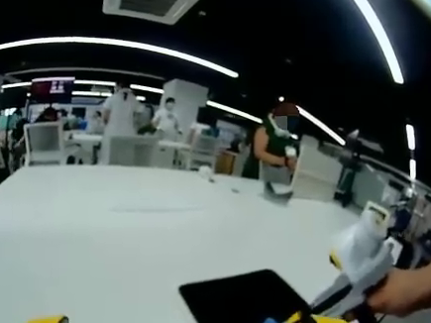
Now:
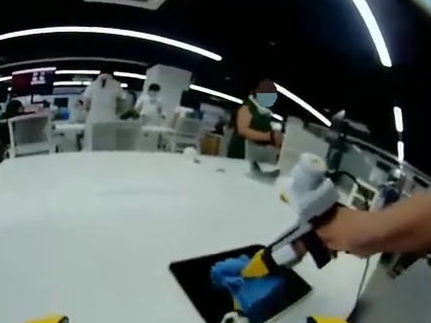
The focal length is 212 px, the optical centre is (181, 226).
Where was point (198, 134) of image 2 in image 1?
[214, 151]
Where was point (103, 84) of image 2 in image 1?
[124, 98]
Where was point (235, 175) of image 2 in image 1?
[249, 197]
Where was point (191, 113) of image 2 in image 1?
[207, 130]
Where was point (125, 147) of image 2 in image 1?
[141, 162]
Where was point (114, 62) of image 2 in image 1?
[131, 75]
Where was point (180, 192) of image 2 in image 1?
[194, 213]
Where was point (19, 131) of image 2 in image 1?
[34, 137]
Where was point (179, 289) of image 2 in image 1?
[187, 311]
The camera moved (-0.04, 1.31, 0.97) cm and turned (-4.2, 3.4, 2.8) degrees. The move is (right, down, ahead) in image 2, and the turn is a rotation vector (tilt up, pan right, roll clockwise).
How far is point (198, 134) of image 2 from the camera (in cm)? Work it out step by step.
Match in image 1: (214, 151)
Lens distortion: too large to triangulate
Estimated depth: about 314.9 cm
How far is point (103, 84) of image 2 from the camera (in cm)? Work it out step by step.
Match in image 1: (124, 98)
Lens distortion: too large to triangulate
Estimated depth: about 191.2 cm
